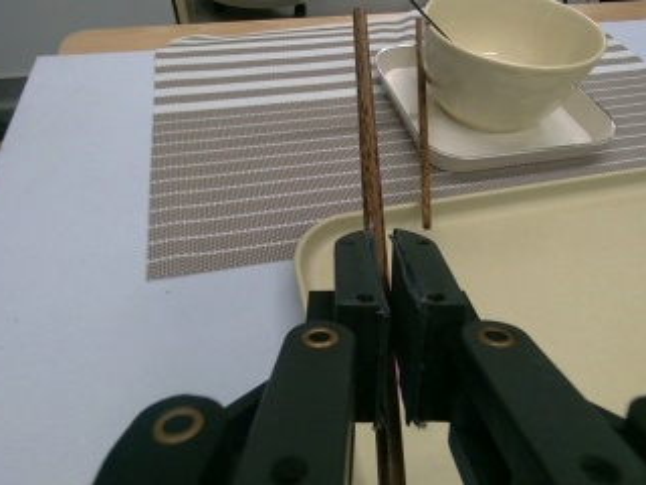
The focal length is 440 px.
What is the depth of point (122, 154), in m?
0.292
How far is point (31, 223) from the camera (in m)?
0.251
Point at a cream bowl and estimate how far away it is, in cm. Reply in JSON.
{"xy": [523, 49], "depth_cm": 34.1}
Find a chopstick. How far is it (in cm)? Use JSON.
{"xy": [390, 439], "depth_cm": 8.4}
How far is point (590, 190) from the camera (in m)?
0.281
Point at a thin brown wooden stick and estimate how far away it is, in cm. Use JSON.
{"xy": [418, 21], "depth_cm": 30.4}
